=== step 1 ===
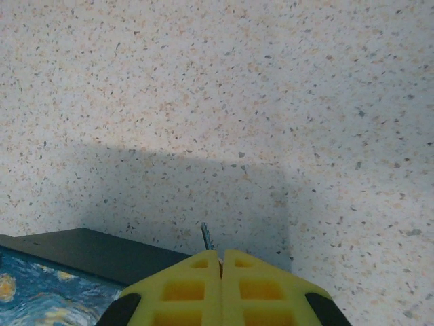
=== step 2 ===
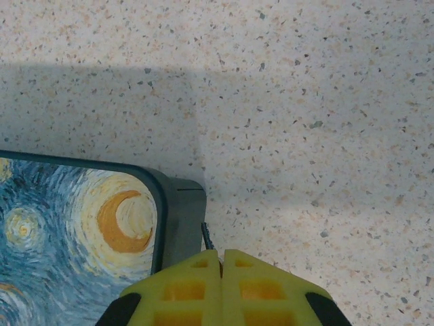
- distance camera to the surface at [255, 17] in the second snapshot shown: 161 mm
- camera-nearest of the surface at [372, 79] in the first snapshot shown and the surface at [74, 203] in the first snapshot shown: The surface at [372, 79] in the first snapshot shown
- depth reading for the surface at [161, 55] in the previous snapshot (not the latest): 204 mm
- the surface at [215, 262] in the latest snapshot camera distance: 81 mm
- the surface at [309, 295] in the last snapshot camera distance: 62 mm
